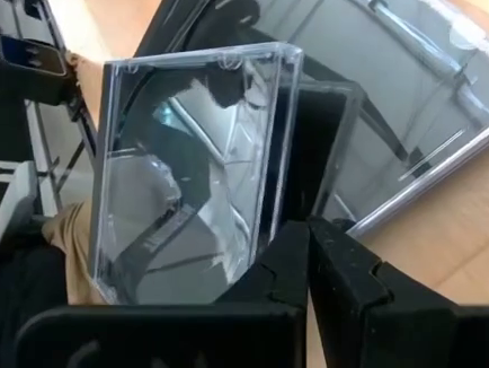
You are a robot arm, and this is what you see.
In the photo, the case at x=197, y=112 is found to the left of the gripper.
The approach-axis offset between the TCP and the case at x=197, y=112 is 41 mm.
